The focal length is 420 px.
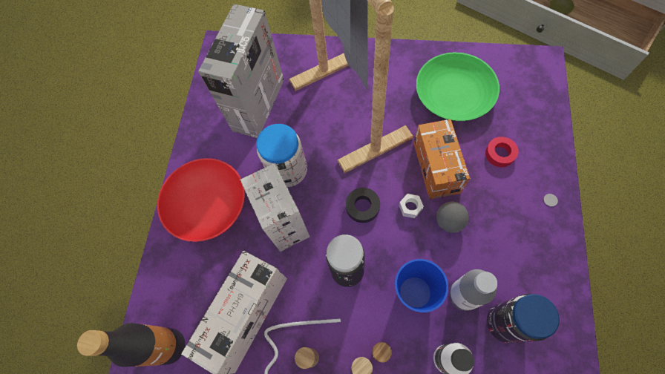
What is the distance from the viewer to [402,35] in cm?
176.8

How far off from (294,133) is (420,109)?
0.980ft

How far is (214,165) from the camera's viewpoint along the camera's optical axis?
0.829 meters

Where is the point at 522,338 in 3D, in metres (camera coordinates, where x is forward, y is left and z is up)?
(0.598, -0.272, -0.217)

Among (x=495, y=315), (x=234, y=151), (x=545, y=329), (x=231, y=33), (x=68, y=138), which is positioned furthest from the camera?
(x=68, y=138)

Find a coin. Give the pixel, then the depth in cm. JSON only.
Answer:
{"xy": [550, 199], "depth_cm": 78.7}

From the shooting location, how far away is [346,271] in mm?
620

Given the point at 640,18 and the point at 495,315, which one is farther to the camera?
the point at 640,18

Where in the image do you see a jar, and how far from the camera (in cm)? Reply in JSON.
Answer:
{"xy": [283, 152], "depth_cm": 72.5}

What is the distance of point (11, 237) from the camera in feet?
5.036

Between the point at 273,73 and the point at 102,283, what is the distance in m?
1.063

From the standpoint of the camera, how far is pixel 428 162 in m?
0.756

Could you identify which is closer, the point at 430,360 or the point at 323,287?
the point at 430,360

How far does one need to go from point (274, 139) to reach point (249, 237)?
198mm

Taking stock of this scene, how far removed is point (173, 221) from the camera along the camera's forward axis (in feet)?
2.622

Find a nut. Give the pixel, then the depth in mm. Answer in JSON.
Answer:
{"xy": [413, 199], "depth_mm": 792}

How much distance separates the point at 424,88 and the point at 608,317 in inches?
39.57

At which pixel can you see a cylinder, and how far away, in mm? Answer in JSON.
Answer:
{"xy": [381, 352], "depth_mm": 679}

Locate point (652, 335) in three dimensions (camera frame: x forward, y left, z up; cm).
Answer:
(127.8, -98.2, -45.6)

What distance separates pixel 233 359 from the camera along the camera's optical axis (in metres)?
0.664

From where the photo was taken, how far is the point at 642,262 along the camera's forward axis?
1361 mm
